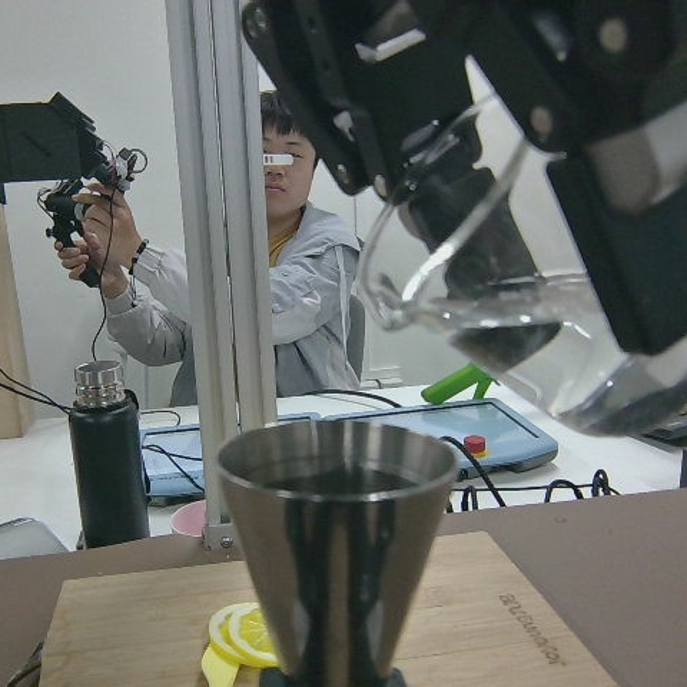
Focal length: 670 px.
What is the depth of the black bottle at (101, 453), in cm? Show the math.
Actual size ~ 6.6 cm
Edge pixels: (74, 456), (139, 449)
Apparent size = sqrt((139 - 74)**2 + (456 - 449)**2) = 65 px
Distance = focal length * actual size / apparent size = 670 * 6.6 / 65 = 68.0 cm
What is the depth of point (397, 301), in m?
0.19
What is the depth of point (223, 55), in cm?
46.9
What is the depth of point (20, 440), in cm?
113.7
